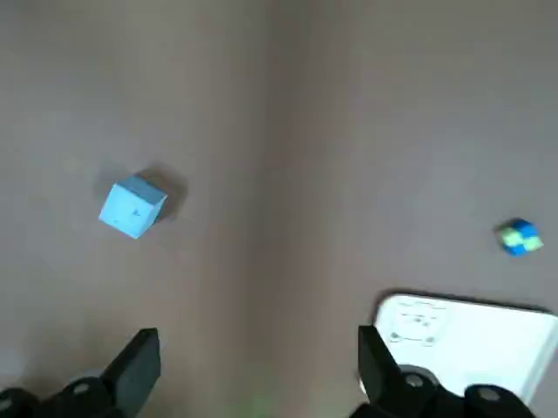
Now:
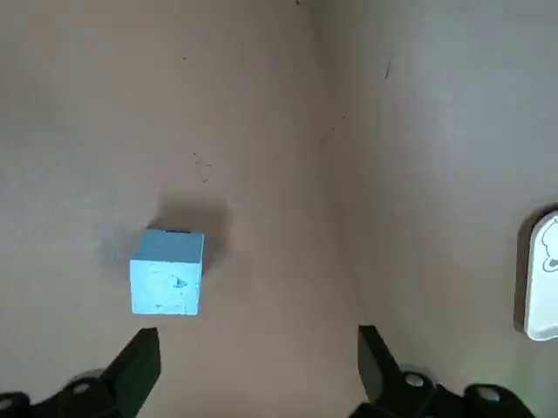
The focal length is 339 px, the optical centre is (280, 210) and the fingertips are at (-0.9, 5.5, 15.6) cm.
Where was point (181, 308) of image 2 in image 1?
[129, 230]
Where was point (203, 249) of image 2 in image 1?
[162, 204]
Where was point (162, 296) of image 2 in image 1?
[121, 216]
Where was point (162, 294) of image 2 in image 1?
[122, 215]
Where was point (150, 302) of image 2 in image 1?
[112, 216]
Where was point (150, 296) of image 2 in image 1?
[114, 212]
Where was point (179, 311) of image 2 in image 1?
[126, 231]
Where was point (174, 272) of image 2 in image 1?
[137, 204]
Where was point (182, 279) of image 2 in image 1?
[139, 211]
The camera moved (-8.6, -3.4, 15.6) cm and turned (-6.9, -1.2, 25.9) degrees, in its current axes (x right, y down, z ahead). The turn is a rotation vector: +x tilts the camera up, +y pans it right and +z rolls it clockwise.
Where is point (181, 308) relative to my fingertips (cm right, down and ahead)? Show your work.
In image 1: (129, 230)
Lens distortion: small
Corrected for the turn = (129, 230) rotated by (6.9, 1.2, -25.9) degrees = (153, 252)
Disparity in y = 252 - 308 = -56 px
Pixels from centre = 252 - 210 = 42 px
Depth = (focal length * move down - pixels from centre * move ahead) / disparity = (339 * (-3.4) - 42 * 15.6) / (-56) = (-1152.6 - 655.2) / (-56) = -1807.8 / (-56) = 32.3 cm
Right of the camera = (x - centre x) * depth / focal length = (181 - 280) * 32.3 / 339 = -9.4 cm
Down from the camera = (y - centre y) * depth / focal length = (308 - 210) * 32.3 / 339 = 9.3 cm
From the fingertips = (right, down, depth) - fingertips = (-9.4, 9.3, 32.3) - (-0.9, 5.5, 15.6) = (-8.5, 3.8, 16.7) cm
Would the fingertips close on that exact spot? no
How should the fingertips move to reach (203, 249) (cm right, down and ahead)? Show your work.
In image 1: (162, 204)
Lens distortion: small
Corrected for the turn = (162, 204) rotated by (6.9, 1.2, -25.9) degrees = (170, 215)
Disparity in y = 215 - 249 = -34 px
Pixels from centre = 215 - 210 = 5 px
Depth = (focal length * move down - pixels from centre * move ahead) / disparity = (339 * (-3.4) - 5 * 15.6) / (-34) = (-1152.6 - 78) / (-34) = -1230.6 / (-34) = 36.2 cm
Right of the camera = (x - centre x) * depth / focal length = (203 - 280) * 36.2 / 339 = -8.2 cm
Down from the camera = (y - centre y) * depth / focal length = (249 - 210) * 36.2 / 339 = 4.2 cm
From the fingertips = (right, down, depth) - fingertips = (-8.2, 4.2, 36.2) - (-0.9, 5.5, 15.6) = (-7.3, -1.3, 20.6) cm
Would the fingertips close on that exact spot? no
